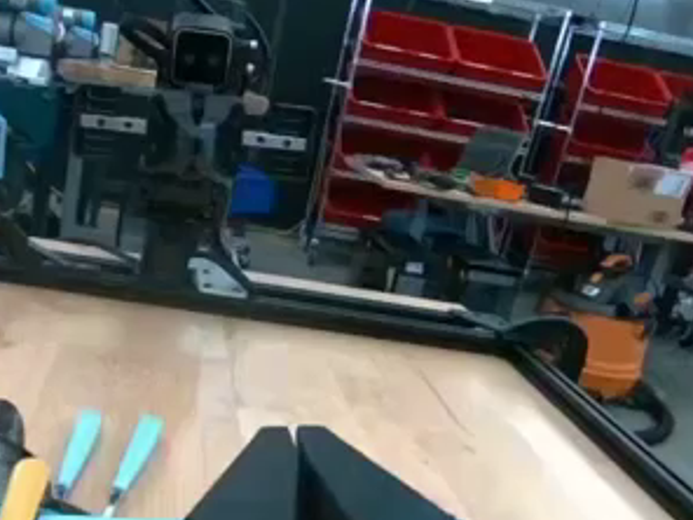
1. Is point 602,455 farther from the camera than point 31,476, or is it the other way around?
point 602,455
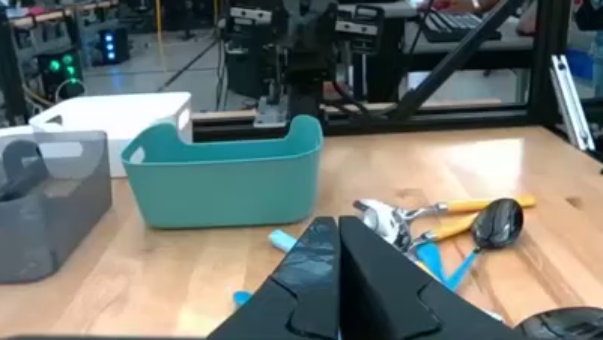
2. Is point 281,312 farther from the camera than point 96,197, or is it the other way around?
point 96,197
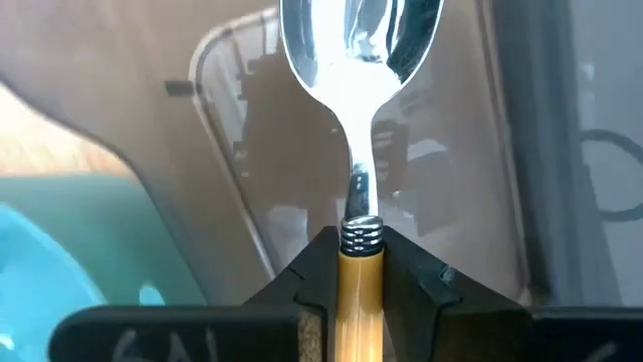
3. Is point 378,38 farther from the camera than point 61,122, or is it the other way around?
point 61,122
